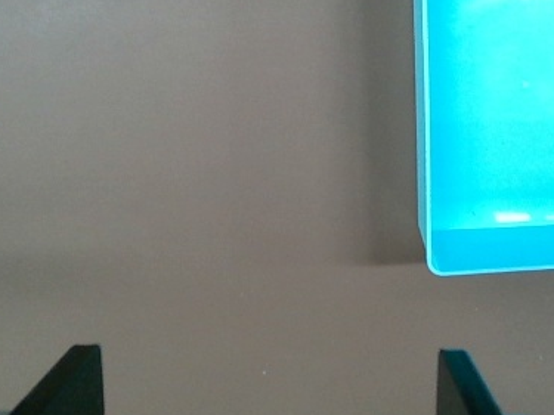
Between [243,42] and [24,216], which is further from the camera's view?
[24,216]

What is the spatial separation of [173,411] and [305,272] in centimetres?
22.8

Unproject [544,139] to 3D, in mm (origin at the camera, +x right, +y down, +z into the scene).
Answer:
(282, -71, 581)

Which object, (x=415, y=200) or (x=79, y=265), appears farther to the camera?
(x=79, y=265)

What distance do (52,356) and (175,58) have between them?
0.368 m

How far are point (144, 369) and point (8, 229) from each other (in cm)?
21.7

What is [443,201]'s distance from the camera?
1.986 feet

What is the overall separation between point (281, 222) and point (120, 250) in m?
0.179

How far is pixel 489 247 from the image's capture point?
1.840 feet

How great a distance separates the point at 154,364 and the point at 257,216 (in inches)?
8.34

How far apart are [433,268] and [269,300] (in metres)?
0.204

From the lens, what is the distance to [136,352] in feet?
2.211

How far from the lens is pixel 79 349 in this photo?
0.500 ft

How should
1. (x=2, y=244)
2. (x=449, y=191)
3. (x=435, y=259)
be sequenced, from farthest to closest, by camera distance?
(x=2, y=244) > (x=449, y=191) > (x=435, y=259)

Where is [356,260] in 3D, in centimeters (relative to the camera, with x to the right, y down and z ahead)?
(8.8, 5.7, 62.9)

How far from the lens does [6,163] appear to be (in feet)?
2.053

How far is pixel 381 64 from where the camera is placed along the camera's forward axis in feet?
1.876

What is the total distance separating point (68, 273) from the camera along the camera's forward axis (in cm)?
65.4

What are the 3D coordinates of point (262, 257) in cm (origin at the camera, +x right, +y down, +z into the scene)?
(-1.5, 5.3, 63.5)

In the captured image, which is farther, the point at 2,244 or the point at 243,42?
the point at 2,244

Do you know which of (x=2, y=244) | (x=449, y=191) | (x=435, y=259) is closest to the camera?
(x=435, y=259)

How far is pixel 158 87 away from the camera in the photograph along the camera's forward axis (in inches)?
23.37

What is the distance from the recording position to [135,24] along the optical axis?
1.896ft
